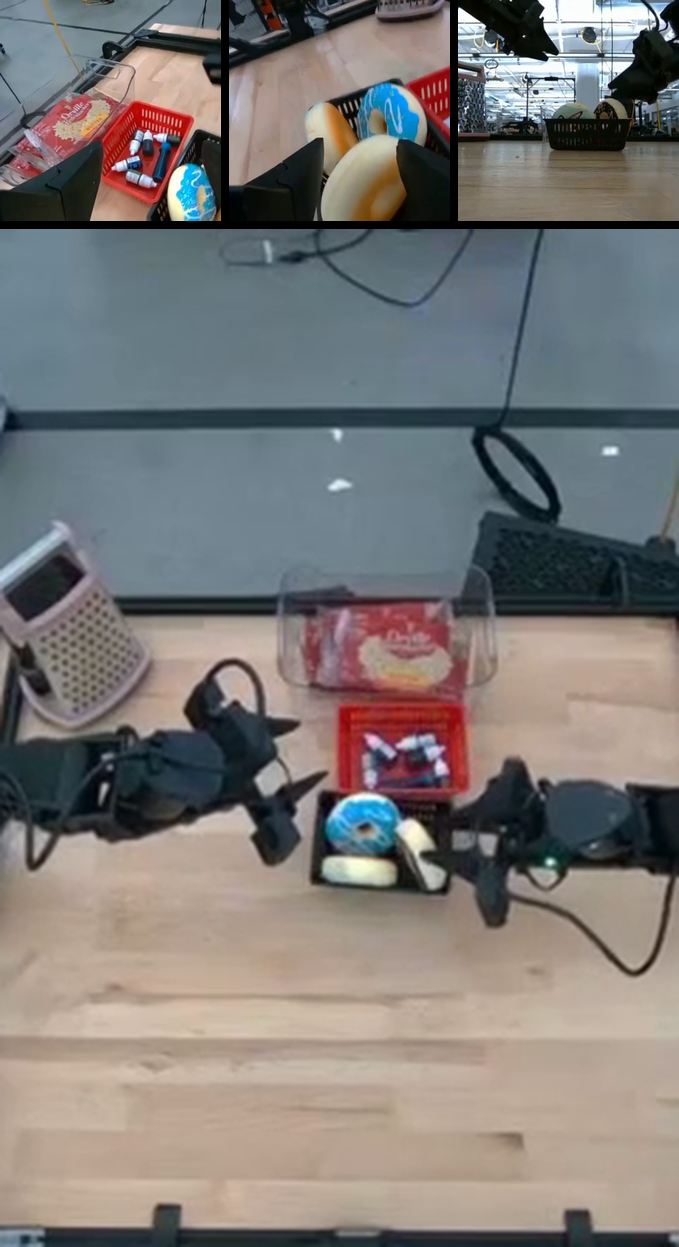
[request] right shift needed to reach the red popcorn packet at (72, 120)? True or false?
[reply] false
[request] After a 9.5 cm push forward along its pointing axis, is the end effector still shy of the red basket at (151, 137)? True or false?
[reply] true
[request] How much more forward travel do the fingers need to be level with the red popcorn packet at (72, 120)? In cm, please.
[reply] 22.3 cm
